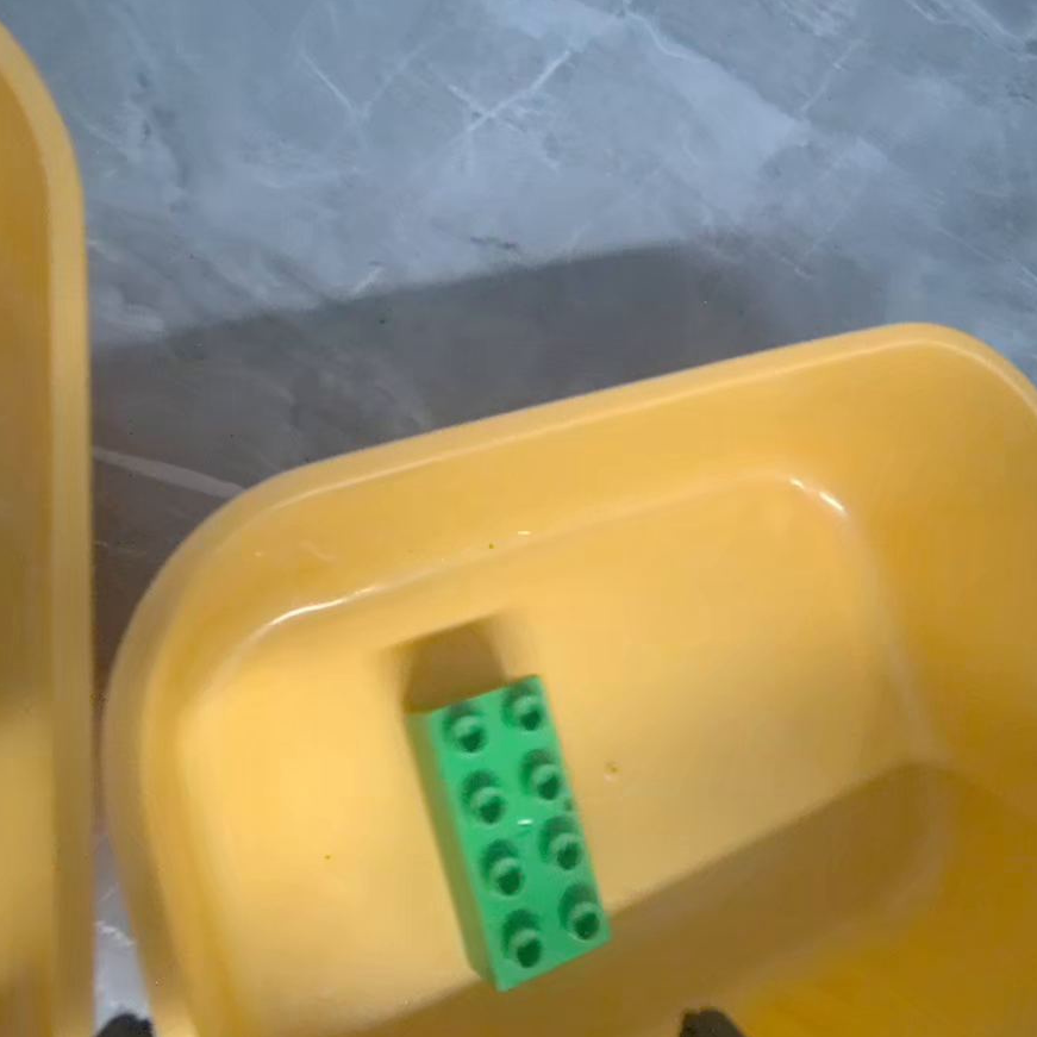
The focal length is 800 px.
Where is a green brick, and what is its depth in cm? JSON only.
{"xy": [513, 847], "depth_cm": 18.9}
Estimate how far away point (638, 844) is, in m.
0.221
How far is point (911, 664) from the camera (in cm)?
25.3
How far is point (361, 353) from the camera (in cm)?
22.1
